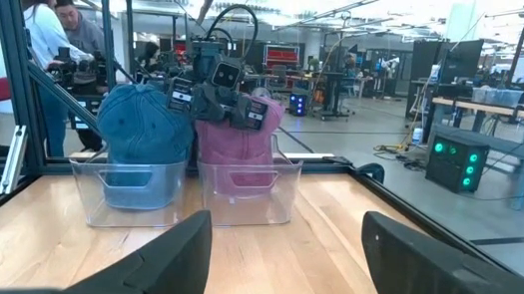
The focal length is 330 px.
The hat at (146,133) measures 15 cm across.
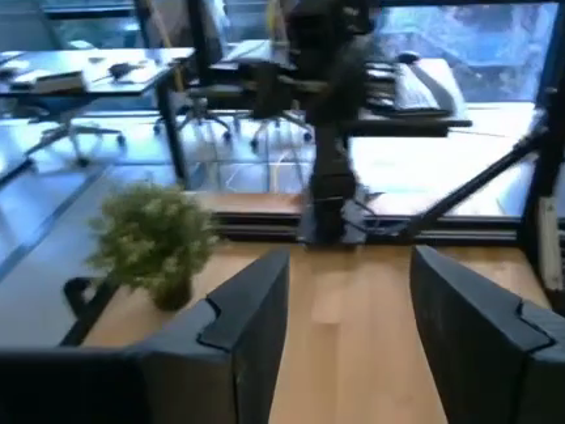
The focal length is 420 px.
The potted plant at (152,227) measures 16 cm across.
